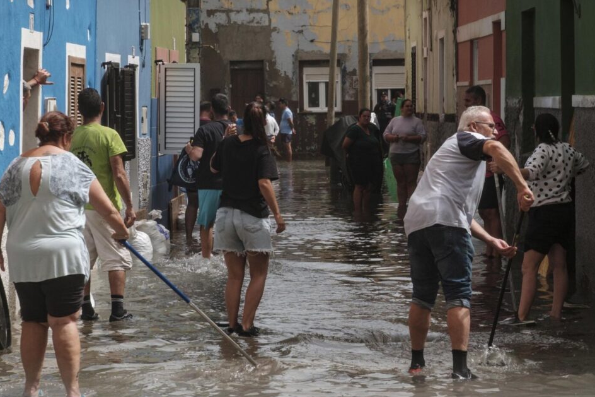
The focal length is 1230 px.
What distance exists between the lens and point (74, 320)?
22.5ft

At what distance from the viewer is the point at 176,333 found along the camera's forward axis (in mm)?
9201

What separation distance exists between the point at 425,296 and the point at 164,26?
1273 cm

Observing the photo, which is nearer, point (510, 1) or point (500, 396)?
point (500, 396)

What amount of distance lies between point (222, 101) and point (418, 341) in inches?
212

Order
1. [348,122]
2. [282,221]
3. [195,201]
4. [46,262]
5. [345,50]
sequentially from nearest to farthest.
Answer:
[46,262] < [282,221] < [195,201] < [348,122] < [345,50]

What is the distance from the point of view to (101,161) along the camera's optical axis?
9612 millimetres

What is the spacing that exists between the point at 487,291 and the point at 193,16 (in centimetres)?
2741

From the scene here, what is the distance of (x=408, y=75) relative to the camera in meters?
31.1

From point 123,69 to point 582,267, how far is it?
6397 mm

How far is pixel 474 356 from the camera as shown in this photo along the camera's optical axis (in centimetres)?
813

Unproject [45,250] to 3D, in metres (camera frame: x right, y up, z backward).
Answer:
(-1.37, -0.28, -6.68)

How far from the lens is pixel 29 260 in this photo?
263 inches

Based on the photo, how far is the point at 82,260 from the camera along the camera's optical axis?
680cm

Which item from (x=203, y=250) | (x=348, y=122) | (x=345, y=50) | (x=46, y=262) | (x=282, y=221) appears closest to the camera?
(x=46, y=262)

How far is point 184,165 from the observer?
625 inches

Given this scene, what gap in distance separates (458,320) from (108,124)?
7840 millimetres

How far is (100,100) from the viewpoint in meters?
9.82

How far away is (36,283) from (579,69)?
670 centimetres

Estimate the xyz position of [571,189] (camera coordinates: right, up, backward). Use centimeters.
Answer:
(223, 8, -1000)

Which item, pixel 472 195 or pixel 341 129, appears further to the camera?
pixel 341 129

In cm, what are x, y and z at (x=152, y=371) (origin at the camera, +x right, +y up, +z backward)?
(-91, -109, -777)
